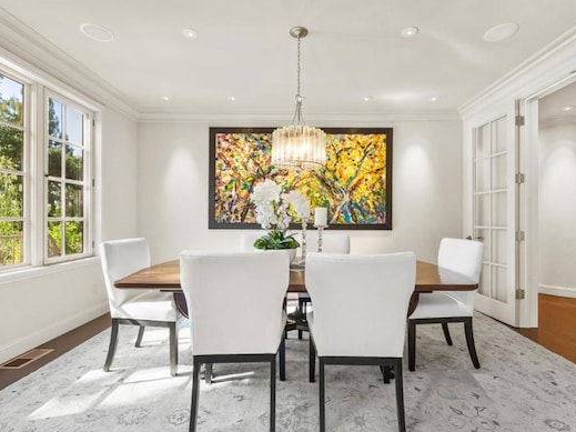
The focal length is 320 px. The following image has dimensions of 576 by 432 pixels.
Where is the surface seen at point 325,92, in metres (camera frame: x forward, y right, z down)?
(3.56, 0.42, -1.36)

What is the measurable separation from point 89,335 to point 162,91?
8.53 ft

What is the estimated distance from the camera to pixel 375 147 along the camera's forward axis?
13.6 feet

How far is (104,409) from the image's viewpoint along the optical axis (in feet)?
5.98

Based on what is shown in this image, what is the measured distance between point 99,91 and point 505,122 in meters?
4.35

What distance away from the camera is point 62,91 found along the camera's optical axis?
10.0 feet

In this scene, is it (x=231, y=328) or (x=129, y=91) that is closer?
(x=231, y=328)

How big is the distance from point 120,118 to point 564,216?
5.95 meters

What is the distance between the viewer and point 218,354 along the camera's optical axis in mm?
1614

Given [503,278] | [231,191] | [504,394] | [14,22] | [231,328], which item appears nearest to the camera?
[231,328]

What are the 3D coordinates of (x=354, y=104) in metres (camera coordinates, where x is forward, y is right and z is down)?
(3.92, 0.82, -1.36)

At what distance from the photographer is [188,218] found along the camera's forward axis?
4300 millimetres

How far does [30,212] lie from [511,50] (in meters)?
4.26

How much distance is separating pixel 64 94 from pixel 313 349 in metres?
3.22

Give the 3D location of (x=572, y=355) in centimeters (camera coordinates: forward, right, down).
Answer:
(245, 223, 110)

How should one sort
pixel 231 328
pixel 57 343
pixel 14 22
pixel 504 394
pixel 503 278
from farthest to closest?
pixel 503 278
pixel 57 343
pixel 14 22
pixel 504 394
pixel 231 328

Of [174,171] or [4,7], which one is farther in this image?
[174,171]

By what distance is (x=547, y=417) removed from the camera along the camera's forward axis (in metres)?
1.69

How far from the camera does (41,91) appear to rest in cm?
288

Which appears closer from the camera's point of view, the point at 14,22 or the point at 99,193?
the point at 14,22

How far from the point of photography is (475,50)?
104 inches

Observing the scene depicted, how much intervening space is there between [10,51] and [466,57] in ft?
12.0

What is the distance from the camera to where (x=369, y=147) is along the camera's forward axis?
4.14 meters
